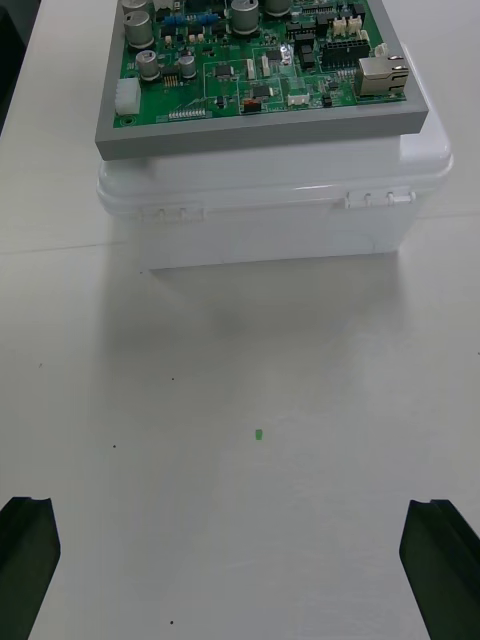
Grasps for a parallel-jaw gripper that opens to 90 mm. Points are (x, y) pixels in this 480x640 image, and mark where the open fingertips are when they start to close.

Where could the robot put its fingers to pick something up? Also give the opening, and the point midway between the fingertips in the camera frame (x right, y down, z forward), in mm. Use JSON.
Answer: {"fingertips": [[102, 102], [158, 99]], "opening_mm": 35, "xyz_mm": [-64, -135, 238]}

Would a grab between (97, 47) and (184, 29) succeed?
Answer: Yes

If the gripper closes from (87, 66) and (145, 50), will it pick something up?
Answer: No

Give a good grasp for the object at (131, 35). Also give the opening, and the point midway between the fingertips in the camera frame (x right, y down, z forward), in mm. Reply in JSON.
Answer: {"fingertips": [[112, 44], [169, 31]], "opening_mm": 40, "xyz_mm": [-63, -192, 263]}

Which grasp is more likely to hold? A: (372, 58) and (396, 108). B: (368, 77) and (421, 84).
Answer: A

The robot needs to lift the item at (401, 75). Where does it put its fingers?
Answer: [[314, 83], [444, 84]]

